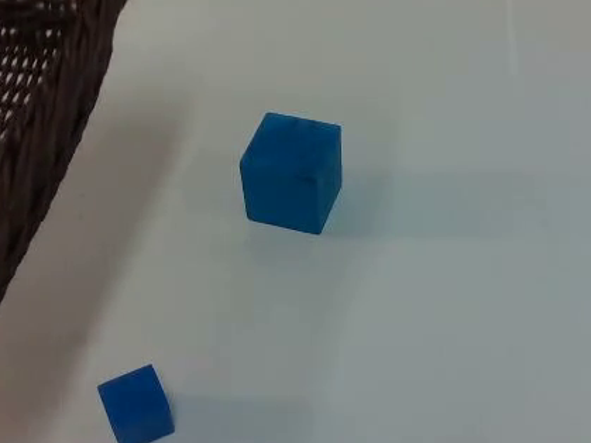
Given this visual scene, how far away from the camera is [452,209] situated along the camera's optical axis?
540 mm

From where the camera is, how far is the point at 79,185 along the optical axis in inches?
22.64

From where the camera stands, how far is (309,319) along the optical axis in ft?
1.591

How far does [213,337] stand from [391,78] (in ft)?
0.855

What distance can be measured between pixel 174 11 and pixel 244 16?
59 millimetres

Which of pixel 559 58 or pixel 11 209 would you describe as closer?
pixel 11 209

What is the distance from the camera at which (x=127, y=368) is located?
468mm

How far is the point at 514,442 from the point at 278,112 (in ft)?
0.974

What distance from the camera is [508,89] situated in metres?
0.621

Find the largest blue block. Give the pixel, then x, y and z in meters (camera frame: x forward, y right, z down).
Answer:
(292, 174), at (0.498, -0.002, -0.027)

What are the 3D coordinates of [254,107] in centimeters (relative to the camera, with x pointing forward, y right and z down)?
(62.3, -2.9, -8.1)

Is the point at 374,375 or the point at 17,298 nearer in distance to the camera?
the point at 374,375

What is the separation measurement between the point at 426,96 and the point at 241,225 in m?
0.176

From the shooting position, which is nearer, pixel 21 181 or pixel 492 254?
pixel 21 181

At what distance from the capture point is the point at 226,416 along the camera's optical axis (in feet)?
1.451

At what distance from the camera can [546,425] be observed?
429 millimetres

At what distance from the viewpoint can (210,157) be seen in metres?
0.587

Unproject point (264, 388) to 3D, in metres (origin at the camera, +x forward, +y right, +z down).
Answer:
(0.453, -0.017, 0.089)
